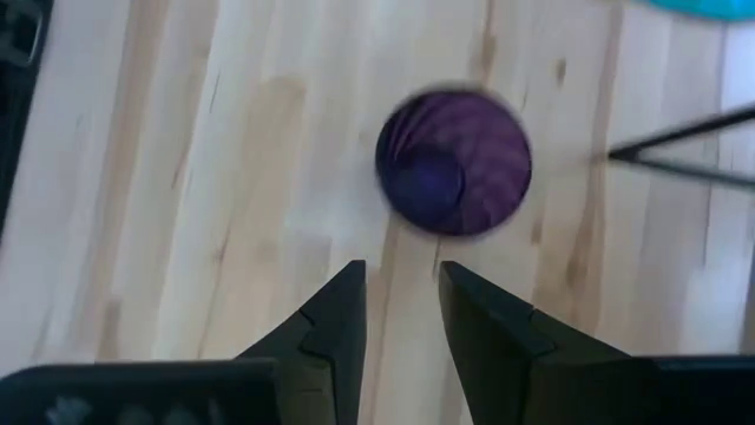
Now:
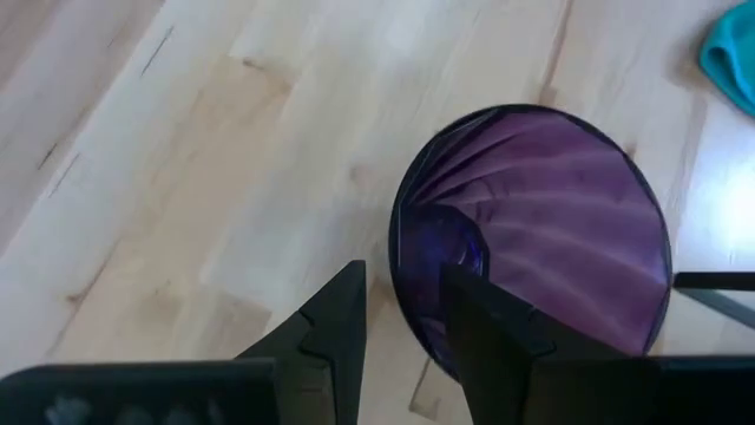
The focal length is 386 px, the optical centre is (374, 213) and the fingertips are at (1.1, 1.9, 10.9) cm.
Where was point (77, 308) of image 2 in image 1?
[220, 263]
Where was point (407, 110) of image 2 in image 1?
[388, 86]
